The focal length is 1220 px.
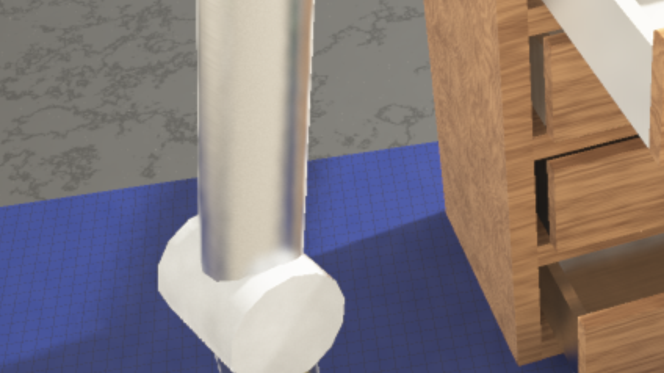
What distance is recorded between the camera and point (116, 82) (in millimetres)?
2828

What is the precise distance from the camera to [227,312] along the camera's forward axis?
619 millimetres

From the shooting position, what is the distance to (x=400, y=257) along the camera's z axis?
0.921m

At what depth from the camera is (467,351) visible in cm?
83.8
